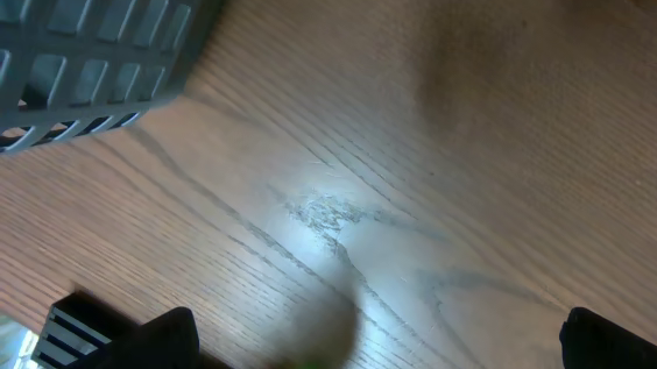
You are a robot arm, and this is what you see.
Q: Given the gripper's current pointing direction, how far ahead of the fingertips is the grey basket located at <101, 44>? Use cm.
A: 9.9 centimetres more.
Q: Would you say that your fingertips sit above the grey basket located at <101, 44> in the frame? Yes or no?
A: No.
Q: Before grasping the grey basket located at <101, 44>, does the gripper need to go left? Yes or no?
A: Yes
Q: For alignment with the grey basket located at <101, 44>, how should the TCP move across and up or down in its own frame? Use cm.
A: Shift 11.5 centimetres to the left and 6.1 centimetres up.
